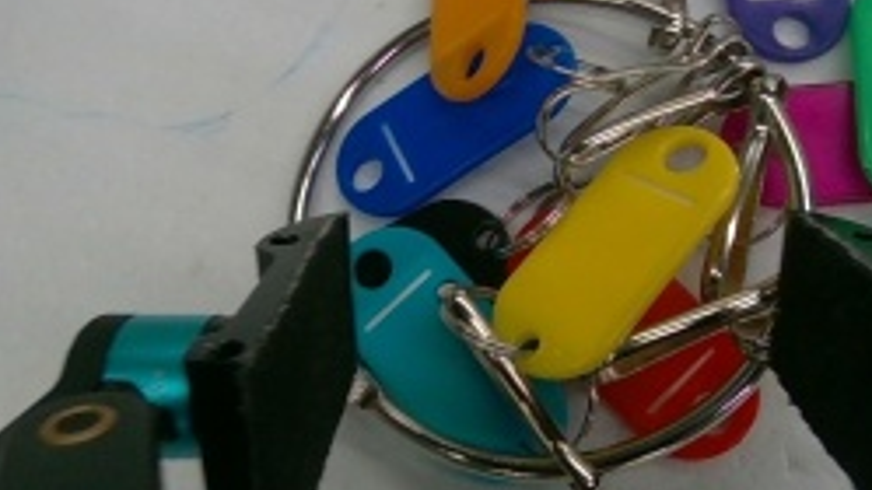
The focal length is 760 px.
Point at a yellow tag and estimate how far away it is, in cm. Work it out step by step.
Position in the image: (618, 246)
Edges: (519, 364), (713, 134)
Apparent size = √((713 - 519)² + (364 - 134)²) = 301 px
Actual size ≈ 4.6 cm
Depth = focal length · actual size / apparent size = 760 · 4.6 / 301 = 11.6 cm
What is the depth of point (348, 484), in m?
0.125
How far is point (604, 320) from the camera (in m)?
0.108
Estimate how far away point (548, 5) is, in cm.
14.4
